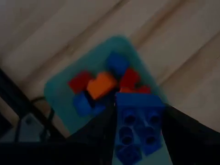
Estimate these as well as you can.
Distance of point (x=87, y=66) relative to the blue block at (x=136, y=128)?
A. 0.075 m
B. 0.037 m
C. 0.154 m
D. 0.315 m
C
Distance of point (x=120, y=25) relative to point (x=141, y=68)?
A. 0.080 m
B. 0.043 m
A
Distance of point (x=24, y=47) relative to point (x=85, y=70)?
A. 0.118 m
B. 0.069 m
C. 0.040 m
A
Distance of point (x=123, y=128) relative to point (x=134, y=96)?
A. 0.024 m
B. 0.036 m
A
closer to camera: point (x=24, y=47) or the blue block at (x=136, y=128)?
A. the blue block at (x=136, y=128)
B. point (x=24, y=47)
A
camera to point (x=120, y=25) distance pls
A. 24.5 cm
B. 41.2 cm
A
